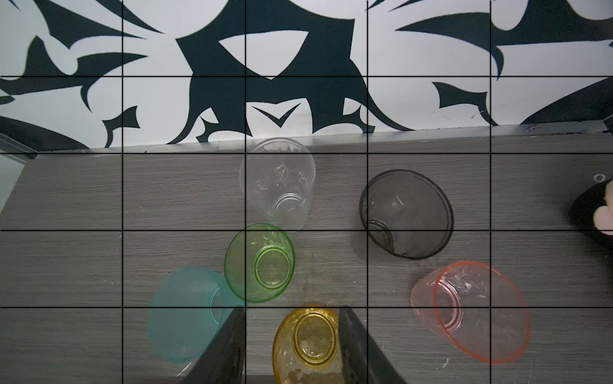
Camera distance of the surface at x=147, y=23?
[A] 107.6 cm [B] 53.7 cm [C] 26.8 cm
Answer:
[C]
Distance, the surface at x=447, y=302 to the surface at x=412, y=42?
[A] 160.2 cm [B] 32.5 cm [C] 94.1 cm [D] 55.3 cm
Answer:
[B]
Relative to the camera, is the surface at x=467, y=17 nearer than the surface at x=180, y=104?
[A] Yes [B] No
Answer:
[A]
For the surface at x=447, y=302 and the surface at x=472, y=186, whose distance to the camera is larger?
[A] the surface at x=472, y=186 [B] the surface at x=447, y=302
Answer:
[A]
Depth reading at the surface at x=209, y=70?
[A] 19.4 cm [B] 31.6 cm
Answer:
[B]
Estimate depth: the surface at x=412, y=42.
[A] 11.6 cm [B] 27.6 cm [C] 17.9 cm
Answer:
[B]
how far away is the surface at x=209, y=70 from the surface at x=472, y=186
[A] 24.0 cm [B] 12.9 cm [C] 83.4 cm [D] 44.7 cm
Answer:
[D]
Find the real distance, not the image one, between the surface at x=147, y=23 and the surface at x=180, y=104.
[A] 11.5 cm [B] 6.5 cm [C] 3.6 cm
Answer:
[A]
